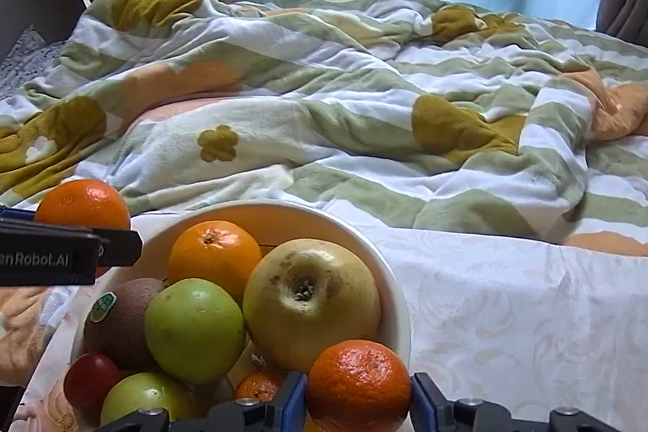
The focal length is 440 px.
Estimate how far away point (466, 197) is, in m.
0.480
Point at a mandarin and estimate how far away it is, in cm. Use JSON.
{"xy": [357, 385], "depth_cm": 12.5}
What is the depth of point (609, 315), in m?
0.252
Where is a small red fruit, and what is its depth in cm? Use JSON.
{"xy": [94, 374], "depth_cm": 19.7}
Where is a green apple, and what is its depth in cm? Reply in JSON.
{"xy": [193, 321], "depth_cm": 19.6}
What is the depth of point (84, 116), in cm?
70.4
